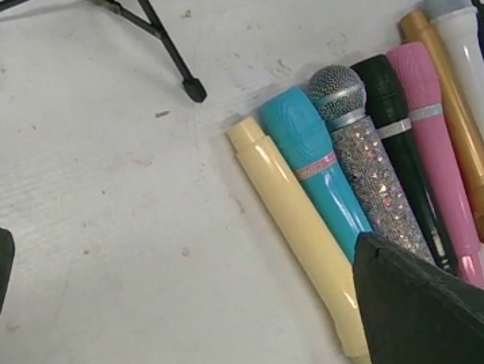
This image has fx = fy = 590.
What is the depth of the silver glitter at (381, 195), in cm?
50.8
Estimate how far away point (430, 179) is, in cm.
53.2
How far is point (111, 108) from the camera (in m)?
0.452
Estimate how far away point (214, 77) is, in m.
0.493
